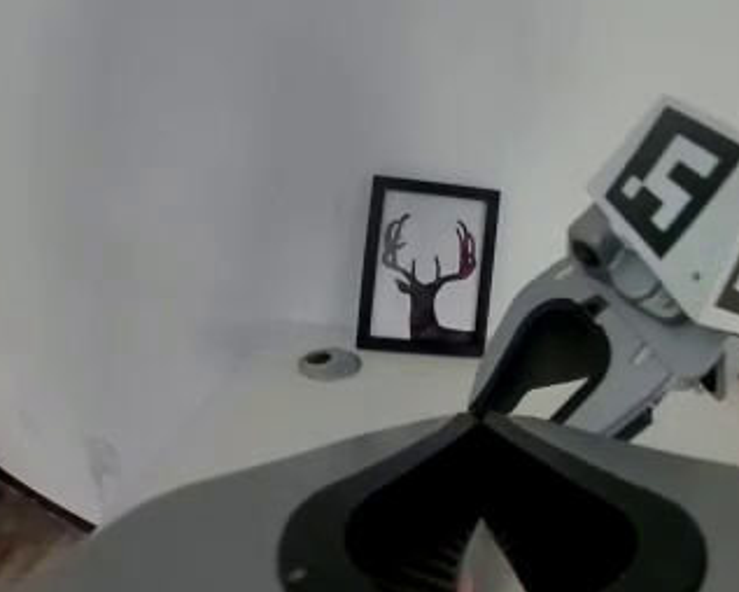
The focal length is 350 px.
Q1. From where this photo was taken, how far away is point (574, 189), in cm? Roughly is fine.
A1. Roughly 38 centimeters.

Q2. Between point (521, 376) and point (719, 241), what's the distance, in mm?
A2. Roughly 148 millimeters.

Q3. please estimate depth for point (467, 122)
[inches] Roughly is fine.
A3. Roughly 15 inches.

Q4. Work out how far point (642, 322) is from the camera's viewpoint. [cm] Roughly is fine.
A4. Roughly 12 centimeters.

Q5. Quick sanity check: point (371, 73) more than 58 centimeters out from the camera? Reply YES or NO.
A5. NO.

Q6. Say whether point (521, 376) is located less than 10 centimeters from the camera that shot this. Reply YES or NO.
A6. NO.

